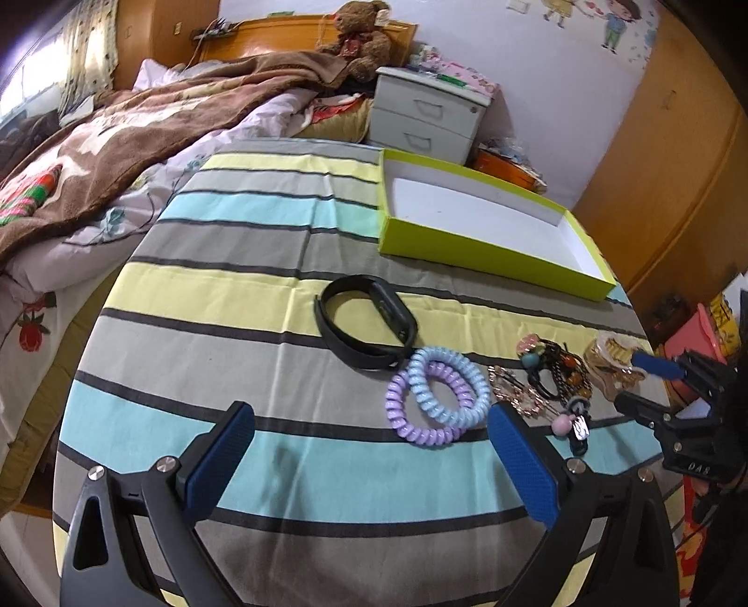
Q: Does `assert z(the striped bedcover seen at [331, 511]) <= z(the white nightstand seen at [421, 115])` pass, with z the distance along the camera's optical axis?
A: yes
Q: If you slide a card upward over the picture from the bottom, which of the matte black wristband seen at [359, 355] or the white nightstand seen at [421, 115] disappears later?
A: the white nightstand
Q: Suppose a person claims the striped bedcover seen at [331, 511] is closer to the lens than the white nightstand seen at [421, 115]. Is that person right or wrong?
A: right
